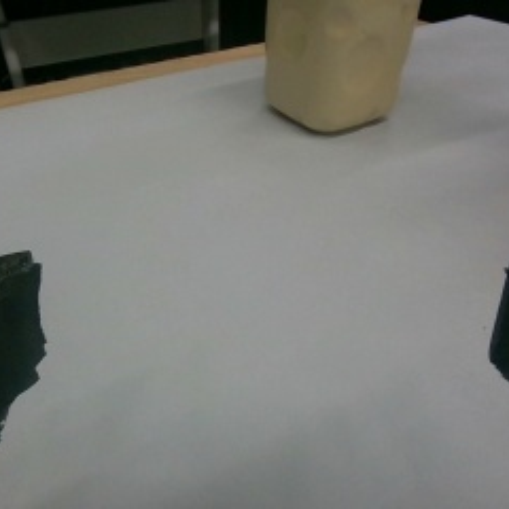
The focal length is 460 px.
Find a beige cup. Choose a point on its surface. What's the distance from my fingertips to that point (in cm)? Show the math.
Where the fingertips would meet: at (262, 285), depth ≈ 11.4 cm
Beige cup: at (336, 39), depth ≈ 28.8 cm
Forward = object depth - fingertip depth = 28.8 - 11.4 = 17.4 cm
Right of the fingertips ≈ 6.1 cm
Down from the fingertips ≈ -14.3 cm
Total distance = sqrt(forward^2 + right^2 + down^2) = sqrt(17.4^2 + 6.1^2 + (-14.3)^2) = 23.3 cm
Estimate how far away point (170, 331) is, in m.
0.196
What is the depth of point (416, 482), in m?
0.149
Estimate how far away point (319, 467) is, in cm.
15.2
